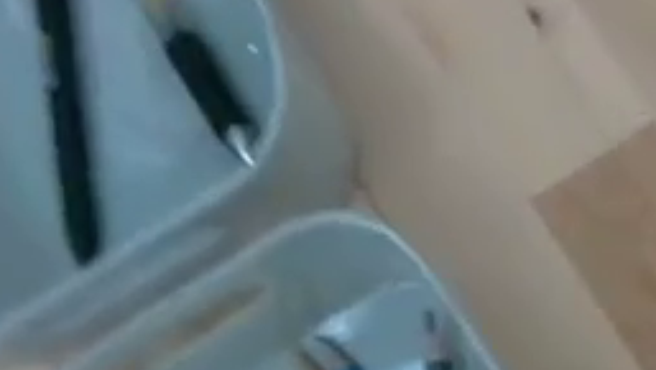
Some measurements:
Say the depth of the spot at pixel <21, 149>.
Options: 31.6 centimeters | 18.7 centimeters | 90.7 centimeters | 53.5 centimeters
31.6 centimeters
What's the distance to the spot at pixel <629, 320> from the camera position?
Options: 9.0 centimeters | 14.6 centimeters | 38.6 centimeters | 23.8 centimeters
23.8 centimeters
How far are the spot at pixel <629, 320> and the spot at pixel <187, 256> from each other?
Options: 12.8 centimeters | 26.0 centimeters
12.8 centimeters
